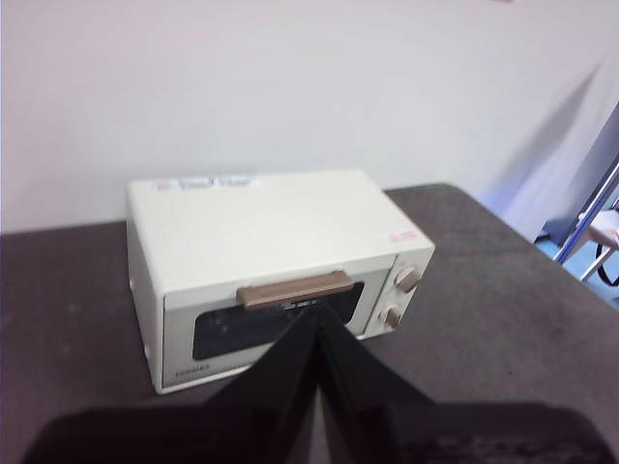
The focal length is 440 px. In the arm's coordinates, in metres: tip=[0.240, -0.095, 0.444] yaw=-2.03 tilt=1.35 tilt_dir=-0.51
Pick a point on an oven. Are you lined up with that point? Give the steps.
Oven: at (277, 266)
Where the gripper would land if lowered vertically: below the picture
Error right in the picture ≈ -0.004 m
Error up in the picture ≈ 0.301 m
Picture right, in the arm's axes = (cos(yaw), sin(yaw)) = (cos(-2.03), sin(-2.03)) = (-0.443, -0.896)
Picture up, in the arm's axes = (-sin(yaw), cos(yaw)) = (0.896, -0.443)
Move = error right * picture right + error up * picture up = -0.004 * (-0.443, -0.896) + 0.301 * (0.896, -0.443) = (0.271, -0.130) m
Goal = tip + move = (0.240, -0.095) + (0.271, -0.130) = (0.511, -0.225) m
Distance to move = sqrt(0.271^2 + (-0.130)^2) = 0.301 m
Lined up (within 0.02 m)? 0.301 >= 0.02, so no
